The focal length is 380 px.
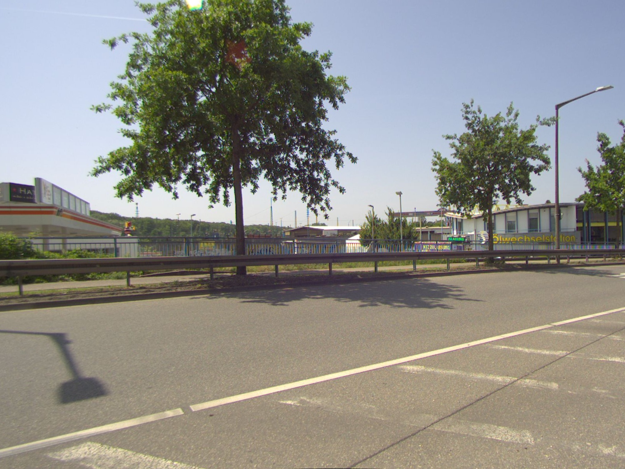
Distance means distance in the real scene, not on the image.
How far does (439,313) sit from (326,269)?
7.34 m

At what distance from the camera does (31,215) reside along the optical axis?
16.8 meters

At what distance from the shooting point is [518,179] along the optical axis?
18169mm

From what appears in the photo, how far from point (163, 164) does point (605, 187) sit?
2525 centimetres

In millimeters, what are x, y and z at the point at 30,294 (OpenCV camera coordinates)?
(-5589, 1140, 8043)

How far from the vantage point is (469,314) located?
711 centimetres

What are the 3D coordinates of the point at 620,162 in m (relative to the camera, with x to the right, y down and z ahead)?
(19.53, -4.41, 23.08)

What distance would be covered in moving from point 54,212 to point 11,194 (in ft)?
38.4

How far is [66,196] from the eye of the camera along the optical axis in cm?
2192

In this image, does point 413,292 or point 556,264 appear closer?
point 413,292

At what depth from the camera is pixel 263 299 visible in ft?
28.5

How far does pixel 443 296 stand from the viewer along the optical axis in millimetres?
9284

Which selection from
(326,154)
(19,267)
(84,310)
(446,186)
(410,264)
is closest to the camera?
(84,310)

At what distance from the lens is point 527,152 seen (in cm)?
1741

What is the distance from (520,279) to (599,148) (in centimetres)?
1717

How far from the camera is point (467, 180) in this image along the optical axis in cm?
1911

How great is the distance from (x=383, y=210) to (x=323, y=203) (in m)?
32.4

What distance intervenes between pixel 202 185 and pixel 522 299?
1056 cm

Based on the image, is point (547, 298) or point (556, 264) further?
point (556, 264)

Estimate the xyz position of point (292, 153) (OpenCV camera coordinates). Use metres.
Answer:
(-0.68, -2.70, 13.45)

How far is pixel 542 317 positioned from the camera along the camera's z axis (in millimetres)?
6919

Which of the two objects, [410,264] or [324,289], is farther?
[410,264]

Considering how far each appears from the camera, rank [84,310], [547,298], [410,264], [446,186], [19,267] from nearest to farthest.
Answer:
[84,310] → [19,267] → [547,298] → [410,264] → [446,186]
